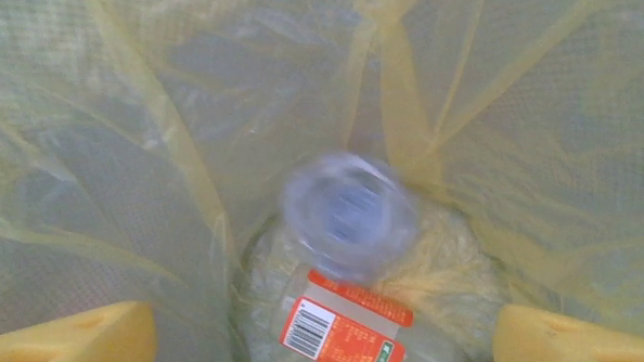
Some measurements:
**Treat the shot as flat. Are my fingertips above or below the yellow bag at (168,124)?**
below

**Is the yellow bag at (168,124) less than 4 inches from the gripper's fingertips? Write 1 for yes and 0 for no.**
0

